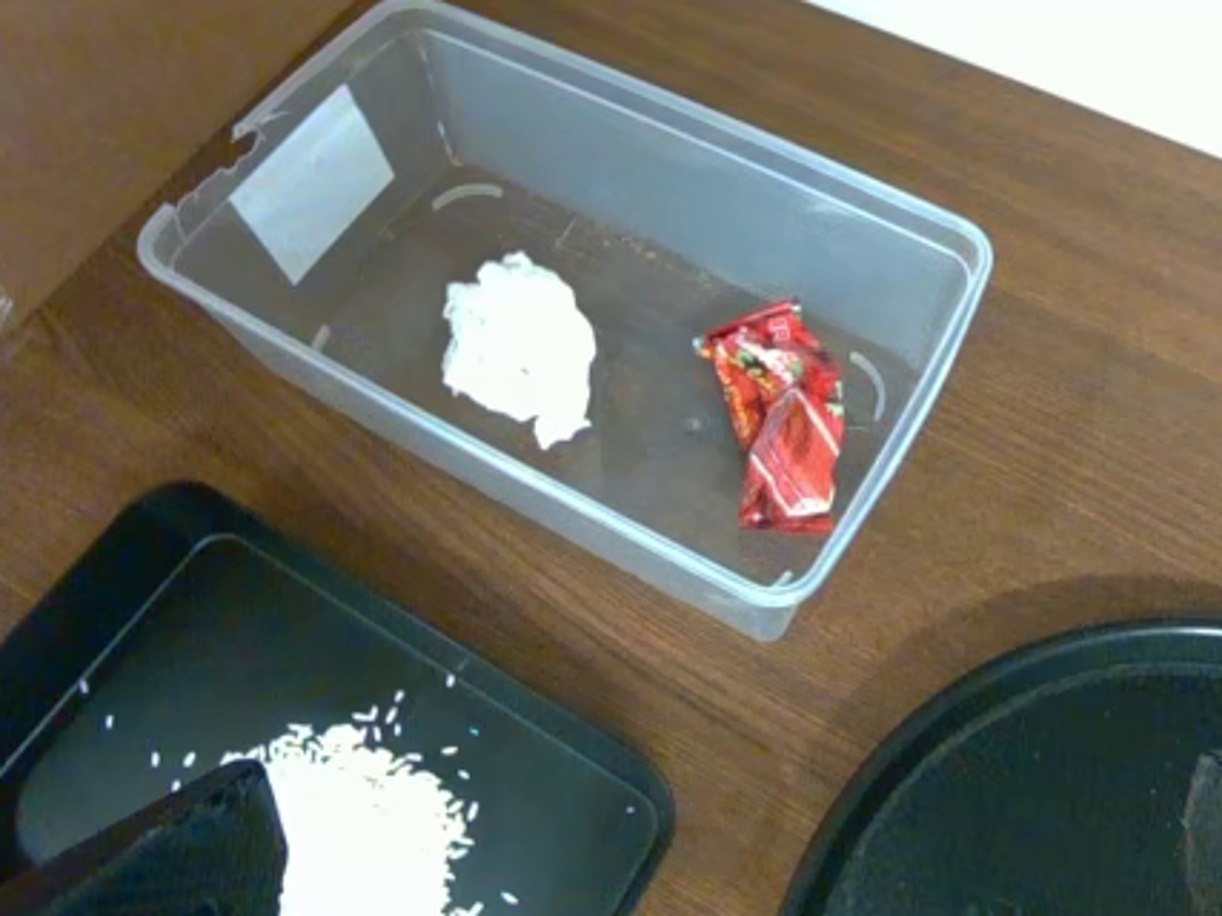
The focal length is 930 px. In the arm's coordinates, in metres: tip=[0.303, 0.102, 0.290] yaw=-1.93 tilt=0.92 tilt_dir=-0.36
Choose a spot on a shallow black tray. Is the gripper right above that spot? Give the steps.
Shallow black tray: pixel (201, 642)
Going straight down, the gripper lands at: (740, 901)
Offset right in the image ≈ -0.234 m
Offset up in the image ≈ 0.100 m
Image right, in the arm's axes = (cos(yaw), sin(yaw)) = (cos(-1.93), sin(-1.93)) = (-0.352, -0.936)
Image up, in the arm's axes = (-sin(yaw), cos(yaw)) = (0.936, -0.352)
Move = offset right × image right + offset up × image up = -0.234 × (-0.352, -0.936) + 0.100 × (0.936, -0.352) = (0.176, 0.184) m
Target = tip + move = (0.303, 0.102) + (0.176, 0.184) = (0.479, 0.286) m
Length of the move = √(0.176² + 0.184²) = 0.255 m
Lined up (within 0.02 m)? 0.255 ≥ 0.02, so no
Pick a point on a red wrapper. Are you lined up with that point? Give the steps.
Red wrapper: pixel (779, 373)
Going straight down, the gripper lands at: (740, 901)
Offset right in the image ≈ 0.017 m
Offset up in the image ≈ 0.220 m
Image right, in the arm's axes = (cos(yaw), sin(yaw)) = (cos(-1.93), sin(-1.93)) = (-0.352, -0.936)
Image up, in the arm's axes = (-sin(yaw), cos(yaw)) = (0.936, -0.352)
Move = offset right × image right + offset up × image up = 0.017 × (-0.352, -0.936) + 0.220 × (0.936, -0.352) = (0.200, -0.093) m
Target = tip + move = (0.303, 0.102) + (0.200, -0.093) = (0.503, 0.009) m
Length of the move = √(0.200² + (-0.093)²) = 0.221 m
Lined up (within 0.02 m)? 0.221 ≥ 0.02, so no
